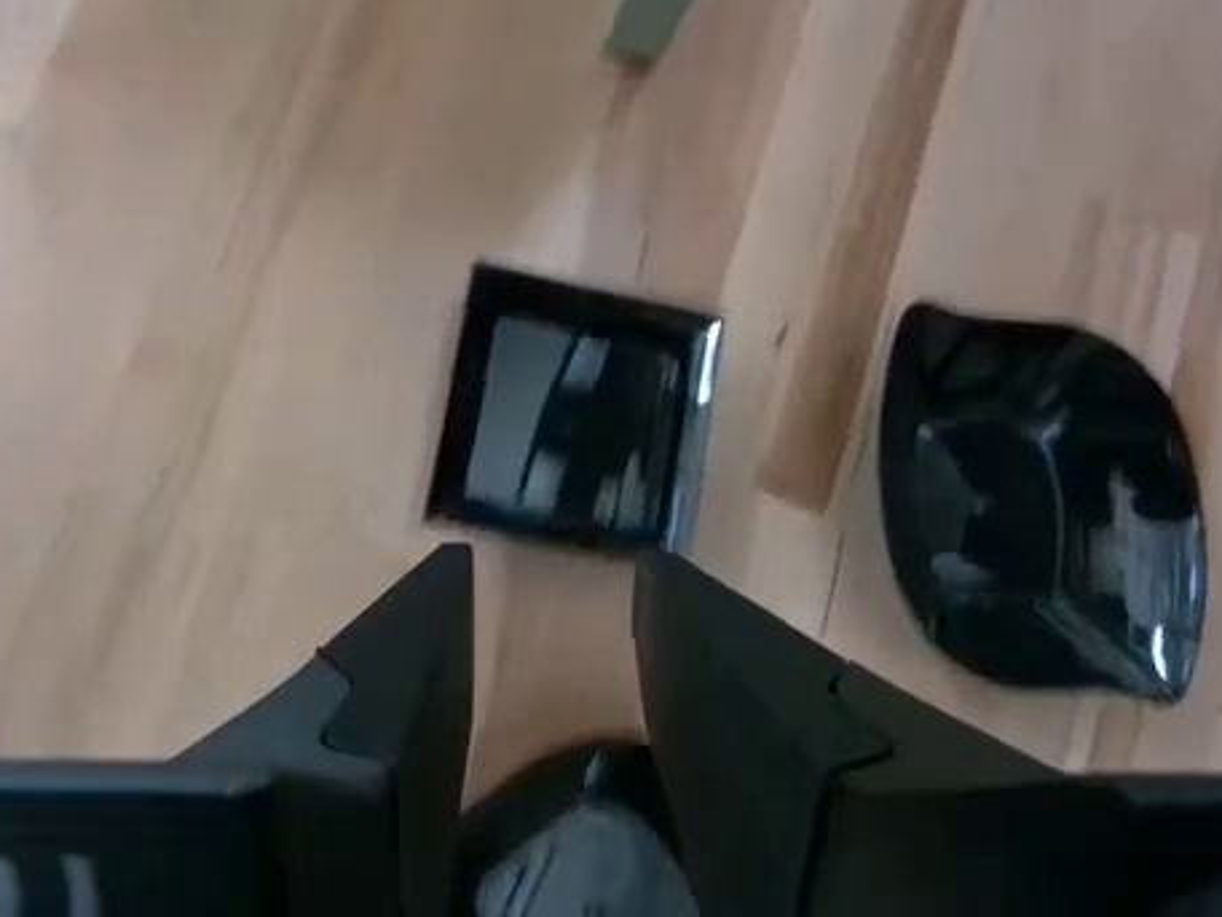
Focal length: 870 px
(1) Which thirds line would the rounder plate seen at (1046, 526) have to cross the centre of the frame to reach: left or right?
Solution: left
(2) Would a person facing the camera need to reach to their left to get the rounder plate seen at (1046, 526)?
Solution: yes
